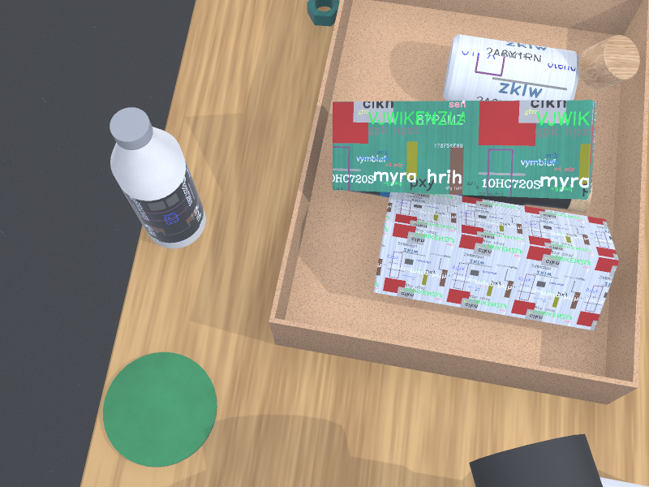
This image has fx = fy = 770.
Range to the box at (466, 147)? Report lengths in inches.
The box at (466, 147) sits 23.8 in from the camera.
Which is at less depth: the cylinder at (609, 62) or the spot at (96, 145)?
Between the cylinder at (609, 62) and the spot at (96, 145), the lens is nearest to the cylinder at (609, 62).
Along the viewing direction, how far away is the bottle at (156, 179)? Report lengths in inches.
The camera's distance to the bottle at (156, 179) comes out to 24.4 in.
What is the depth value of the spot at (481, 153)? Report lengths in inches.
The distance between the lens and the spot at (481, 153) is 23.6 in.
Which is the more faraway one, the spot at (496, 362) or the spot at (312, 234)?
Of the spot at (496, 362) and the spot at (312, 234), the more remote from the camera is the spot at (312, 234).
